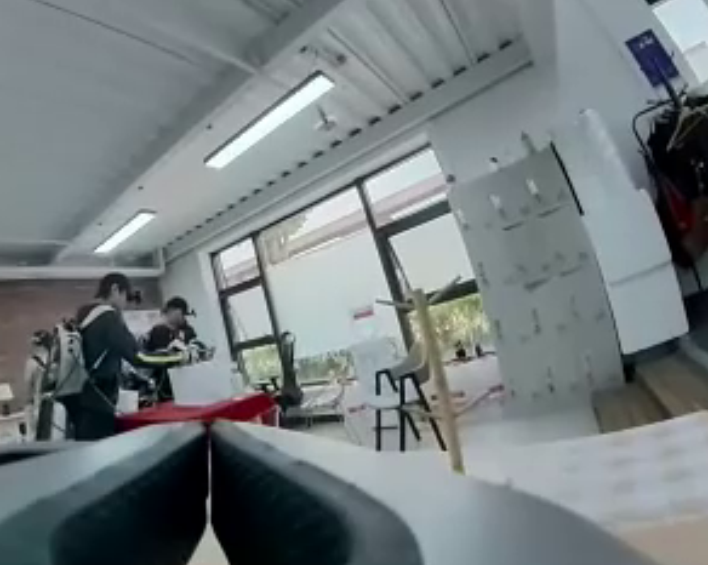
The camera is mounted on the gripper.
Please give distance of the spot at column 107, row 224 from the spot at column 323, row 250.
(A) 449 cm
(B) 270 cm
B

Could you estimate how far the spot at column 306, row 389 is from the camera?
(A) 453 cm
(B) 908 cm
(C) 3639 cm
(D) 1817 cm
A

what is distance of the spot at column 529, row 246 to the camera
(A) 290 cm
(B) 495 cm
A

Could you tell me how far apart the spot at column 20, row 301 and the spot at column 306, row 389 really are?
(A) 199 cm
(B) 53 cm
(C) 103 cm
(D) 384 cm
D

